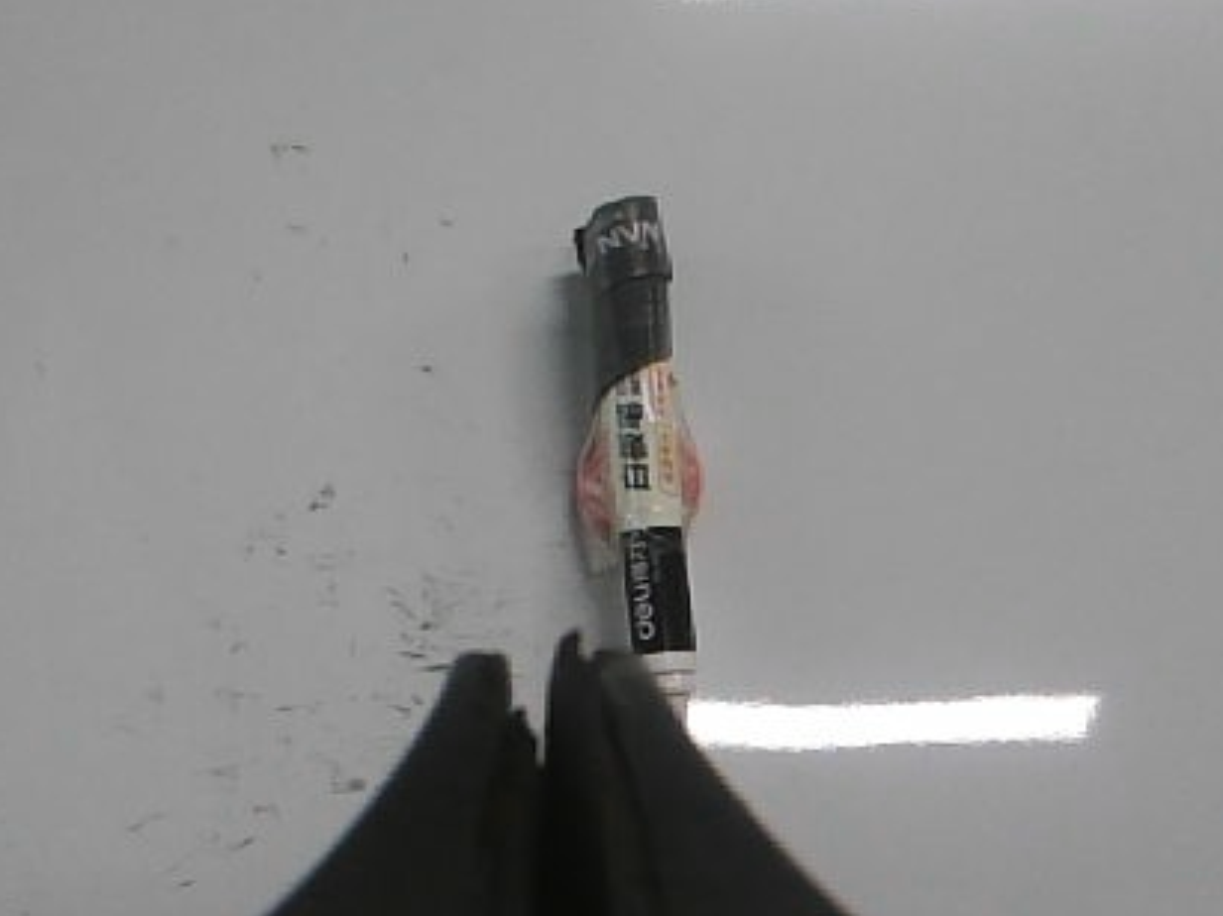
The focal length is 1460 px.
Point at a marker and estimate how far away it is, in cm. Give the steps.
Location: (635, 483)
Endpoints: (581, 460), (697, 458)
Apparent size = √((697 − 581)² + (460 − 458)²) = 116 px
Physical size ≈ 2.7 cm
Depth = focal length × physical size / apparent size = 1460 × 2.7 / 116 = 34.0 cm
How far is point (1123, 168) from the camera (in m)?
0.38
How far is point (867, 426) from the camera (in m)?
0.36
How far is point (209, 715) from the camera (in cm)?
33.9
